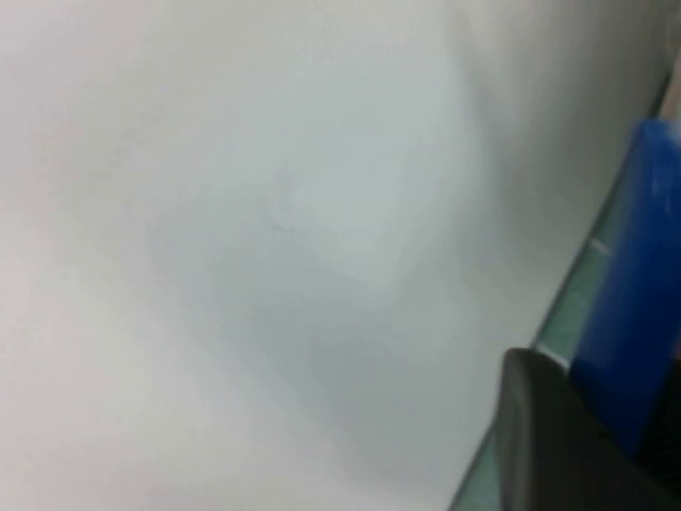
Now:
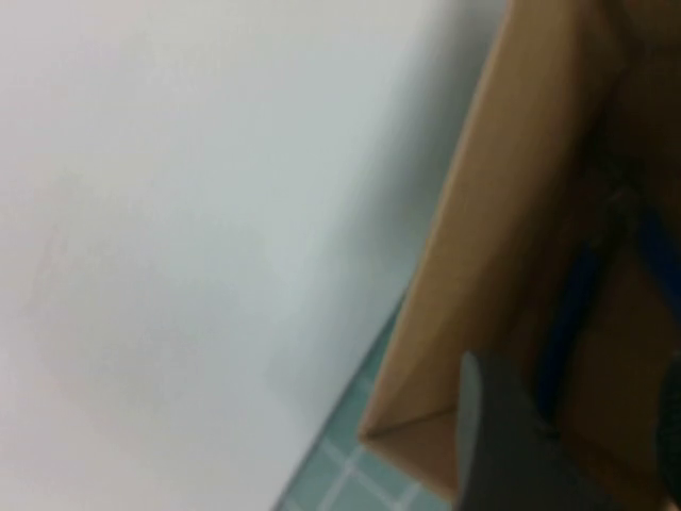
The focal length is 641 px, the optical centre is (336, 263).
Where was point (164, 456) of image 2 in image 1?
out of view
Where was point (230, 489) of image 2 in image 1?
out of view
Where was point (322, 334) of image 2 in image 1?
[428, 370]
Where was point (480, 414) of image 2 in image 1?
on the gripper
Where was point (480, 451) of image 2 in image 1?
on the gripper
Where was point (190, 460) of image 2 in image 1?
out of view
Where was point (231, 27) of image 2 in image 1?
out of view
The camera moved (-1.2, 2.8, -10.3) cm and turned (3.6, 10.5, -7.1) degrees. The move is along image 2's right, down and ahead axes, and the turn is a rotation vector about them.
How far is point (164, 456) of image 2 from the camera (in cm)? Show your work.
Same point in image 1: out of view, so can't triangulate
Depth by eye: about 35.8 cm
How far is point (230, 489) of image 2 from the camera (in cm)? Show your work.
Same point in image 1: out of view, so can't triangulate
Depth by eye: about 41.7 cm
